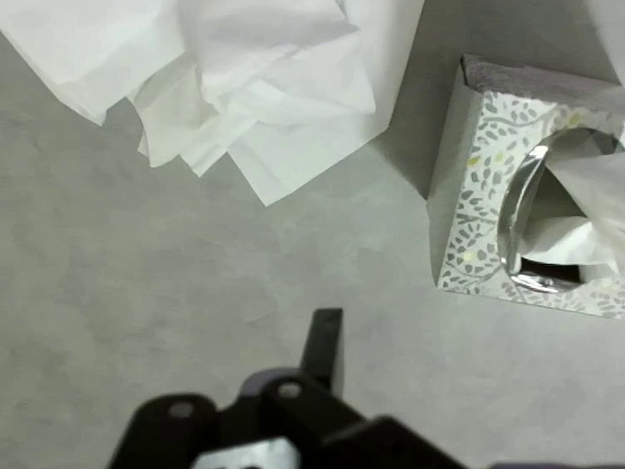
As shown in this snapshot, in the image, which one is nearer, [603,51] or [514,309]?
[603,51]

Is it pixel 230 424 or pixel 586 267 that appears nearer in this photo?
pixel 230 424

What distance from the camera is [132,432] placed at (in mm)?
105

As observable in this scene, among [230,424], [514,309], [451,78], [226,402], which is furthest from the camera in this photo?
[226,402]

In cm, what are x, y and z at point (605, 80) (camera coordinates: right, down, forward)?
(20.2, -10.7, 40.2)

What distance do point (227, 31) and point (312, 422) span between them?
0.977 ft

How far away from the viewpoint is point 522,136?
297 millimetres

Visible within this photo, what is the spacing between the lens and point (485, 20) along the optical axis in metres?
0.400

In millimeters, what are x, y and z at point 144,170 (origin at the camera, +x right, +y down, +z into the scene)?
(-125, -48, 486)

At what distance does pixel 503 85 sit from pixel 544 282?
0.110 meters

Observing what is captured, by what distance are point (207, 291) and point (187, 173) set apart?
102 millimetres

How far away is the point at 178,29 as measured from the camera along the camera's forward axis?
0.412 m

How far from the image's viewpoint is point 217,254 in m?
0.506

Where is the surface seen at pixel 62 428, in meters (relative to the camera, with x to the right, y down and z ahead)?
(-0.233, 0.184, 0.607)

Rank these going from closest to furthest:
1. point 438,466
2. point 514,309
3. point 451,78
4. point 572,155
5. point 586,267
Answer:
point 438,466 → point 572,155 → point 586,267 → point 451,78 → point 514,309

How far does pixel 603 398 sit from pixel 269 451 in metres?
0.489

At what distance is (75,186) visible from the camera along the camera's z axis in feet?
1.643

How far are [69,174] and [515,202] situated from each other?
0.345 metres

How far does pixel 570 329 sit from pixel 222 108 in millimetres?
329

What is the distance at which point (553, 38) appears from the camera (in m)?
0.397

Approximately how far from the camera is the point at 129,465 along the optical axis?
97 mm

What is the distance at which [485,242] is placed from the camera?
12.70 inches
